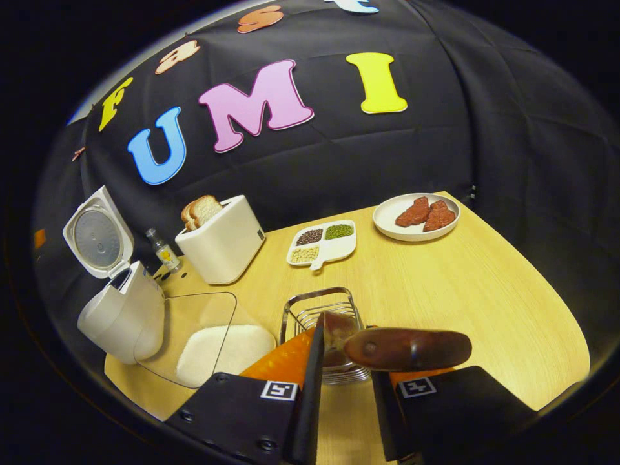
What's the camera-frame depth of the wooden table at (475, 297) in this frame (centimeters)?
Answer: 19.5
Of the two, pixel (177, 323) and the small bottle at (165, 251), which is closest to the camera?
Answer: pixel (177, 323)
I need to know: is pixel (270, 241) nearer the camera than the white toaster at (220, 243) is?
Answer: no
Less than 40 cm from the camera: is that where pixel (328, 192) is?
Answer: no
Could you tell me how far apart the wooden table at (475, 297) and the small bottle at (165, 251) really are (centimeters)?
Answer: 81.8
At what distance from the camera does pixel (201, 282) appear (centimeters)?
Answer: 50.8
